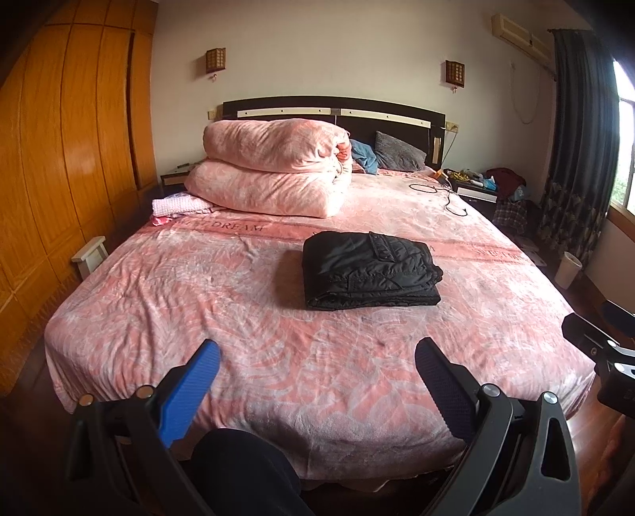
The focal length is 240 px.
Would you say point 456,308 lies more than 27 centimetres from where the camera is? Write 1 for yes and 0 for no.
1
Would you say point 416,180 lies more than 300 centimetres from where the camera is? Write 1 for yes and 0 for no.
0
Would you say point 374,119 lies more than 270 centimetres from where the camera is? Write 1 for yes and 0 for no.
0
